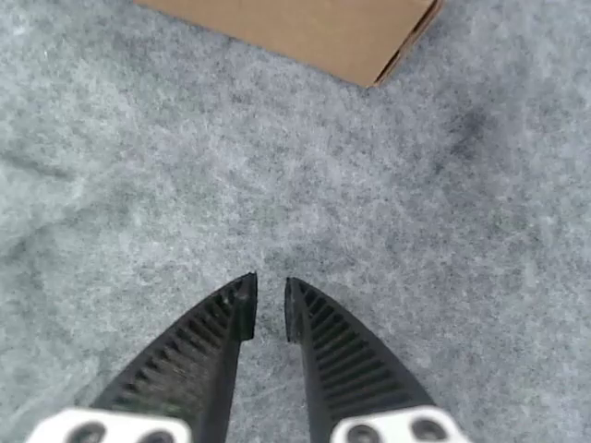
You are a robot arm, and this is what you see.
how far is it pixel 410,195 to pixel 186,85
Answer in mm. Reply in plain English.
Pixel 410,195 and pixel 186,85 sit about 88 mm from each other.
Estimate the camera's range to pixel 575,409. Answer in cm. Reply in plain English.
Pixel 575,409 lies at roughly 15.1 cm from the camera.
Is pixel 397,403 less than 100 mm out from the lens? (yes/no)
yes
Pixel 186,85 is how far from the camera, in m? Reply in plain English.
From the lens, pixel 186,85 is about 0.144 m away.
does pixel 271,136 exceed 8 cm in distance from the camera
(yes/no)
yes
